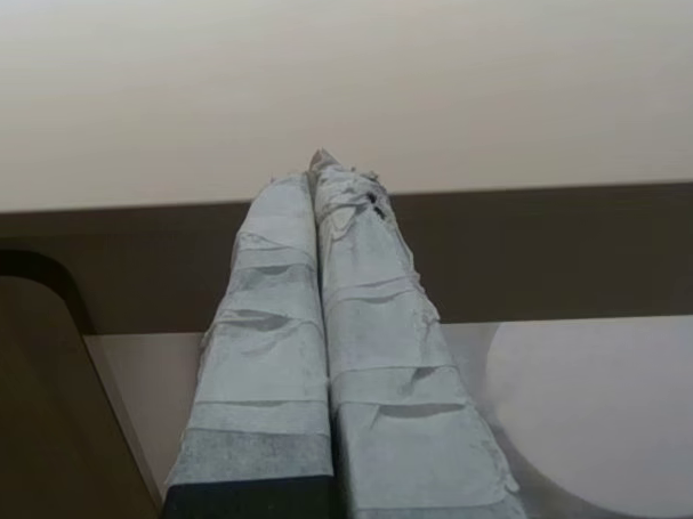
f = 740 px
How far does pixel [33, 329] lie from the point of view of this shot in meters? Return JSON.
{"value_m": 0.331}
what depth is pixel [550, 459] at
Use meters. Return JSON.
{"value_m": 0.687}
how far between pixel [550, 459] and pixel [33, 329]
Use meters. Return JSON.
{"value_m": 0.505}
which of pixel [512, 410] and pixel [611, 164] does the camera see from farther away
Return JSON.
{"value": "pixel [512, 410]"}
Compute the depth of pixel [7, 381] in camera coordinates. Use meters. Return JSON.
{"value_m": 0.360}
